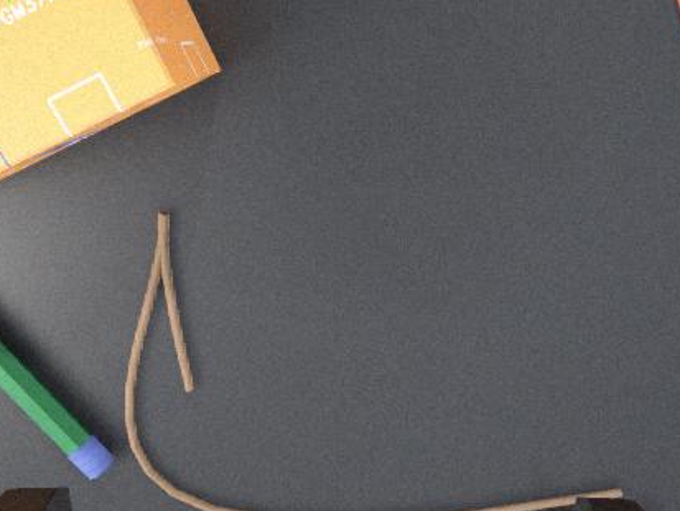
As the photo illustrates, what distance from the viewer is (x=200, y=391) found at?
225 mm

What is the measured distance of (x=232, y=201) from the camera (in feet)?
0.67

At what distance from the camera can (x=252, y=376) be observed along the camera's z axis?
22.3 centimetres

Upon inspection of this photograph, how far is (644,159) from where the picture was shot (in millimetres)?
197

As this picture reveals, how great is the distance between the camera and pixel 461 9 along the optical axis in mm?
186

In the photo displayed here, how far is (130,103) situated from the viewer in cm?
14.6

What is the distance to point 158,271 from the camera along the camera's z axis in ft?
0.69

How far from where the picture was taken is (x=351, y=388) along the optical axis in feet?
0.73
